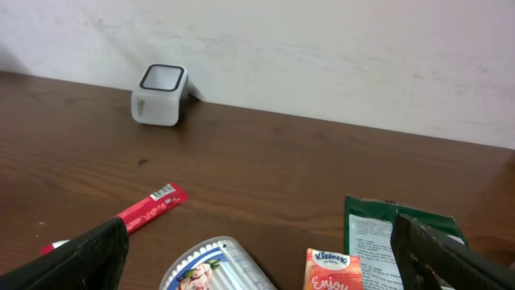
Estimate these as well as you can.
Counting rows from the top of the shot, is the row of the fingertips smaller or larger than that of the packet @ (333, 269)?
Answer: Smaller.
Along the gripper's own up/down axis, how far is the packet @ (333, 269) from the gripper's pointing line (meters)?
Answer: 0.133 meters down.
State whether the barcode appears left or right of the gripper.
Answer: Left.
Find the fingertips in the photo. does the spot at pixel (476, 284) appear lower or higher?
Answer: Lower.
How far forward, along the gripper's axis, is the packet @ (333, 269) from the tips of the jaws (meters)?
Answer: 0.098 meters.
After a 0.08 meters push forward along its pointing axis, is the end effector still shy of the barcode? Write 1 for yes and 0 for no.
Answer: 1
